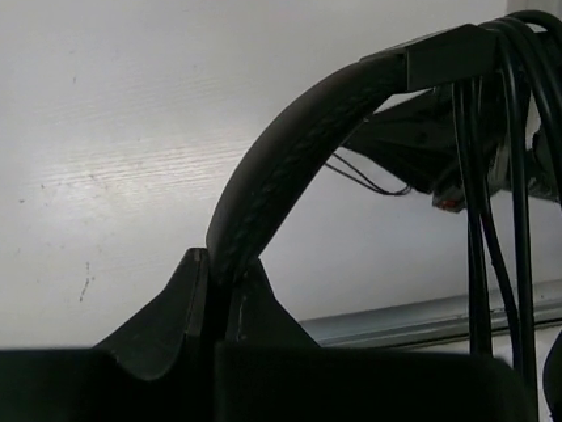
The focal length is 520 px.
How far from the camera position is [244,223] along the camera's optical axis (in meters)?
0.11

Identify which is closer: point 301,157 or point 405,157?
point 301,157

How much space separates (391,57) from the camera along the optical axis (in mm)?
112

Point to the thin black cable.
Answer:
(516, 161)

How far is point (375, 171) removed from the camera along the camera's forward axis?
0.51 m

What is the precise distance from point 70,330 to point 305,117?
47.0 cm

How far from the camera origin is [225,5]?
1.622 feet

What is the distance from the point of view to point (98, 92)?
494 millimetres

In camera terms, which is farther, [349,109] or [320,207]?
[320,207]

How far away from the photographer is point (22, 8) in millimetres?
488

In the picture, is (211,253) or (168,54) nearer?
(211,253)

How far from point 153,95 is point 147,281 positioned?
0.601 ft

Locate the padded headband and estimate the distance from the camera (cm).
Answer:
(287, 155), 11.1 cm

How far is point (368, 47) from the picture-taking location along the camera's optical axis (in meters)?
0.50

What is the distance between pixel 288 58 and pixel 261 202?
41.3cm

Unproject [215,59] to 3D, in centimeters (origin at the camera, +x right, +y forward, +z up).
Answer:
(-6.4, 49.6, 14.7)

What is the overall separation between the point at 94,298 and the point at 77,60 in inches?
9.27

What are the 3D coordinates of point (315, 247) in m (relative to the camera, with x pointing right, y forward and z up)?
(0.033, 0.507, -0.035)

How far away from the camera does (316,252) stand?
1.665 feet
